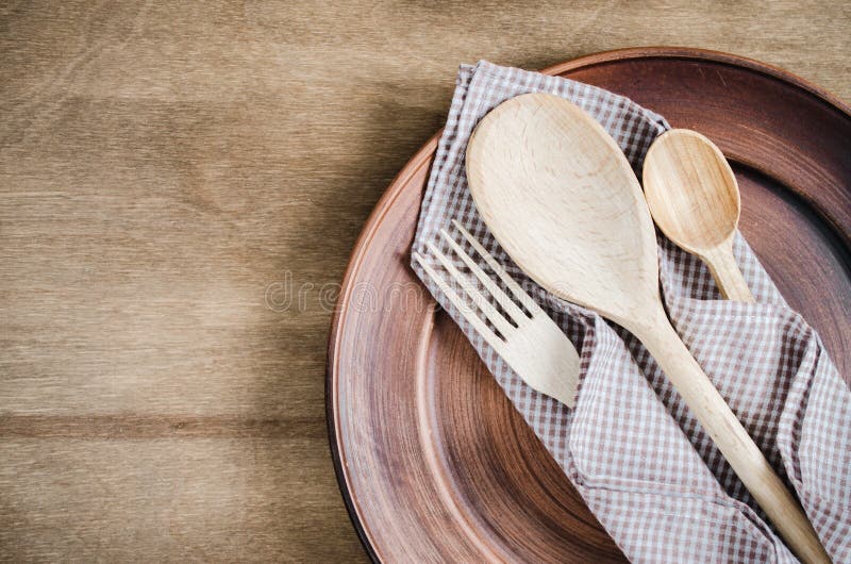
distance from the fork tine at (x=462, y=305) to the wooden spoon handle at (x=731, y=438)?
110 millimeters

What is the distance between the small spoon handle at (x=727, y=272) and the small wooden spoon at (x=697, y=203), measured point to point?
29 millimeters

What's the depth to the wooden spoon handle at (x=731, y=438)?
253 millimeters

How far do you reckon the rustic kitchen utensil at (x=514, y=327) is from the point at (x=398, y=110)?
113 millimeters

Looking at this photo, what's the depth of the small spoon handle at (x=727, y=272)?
264 millimeters

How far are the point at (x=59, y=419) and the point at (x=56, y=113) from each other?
139 millimeters

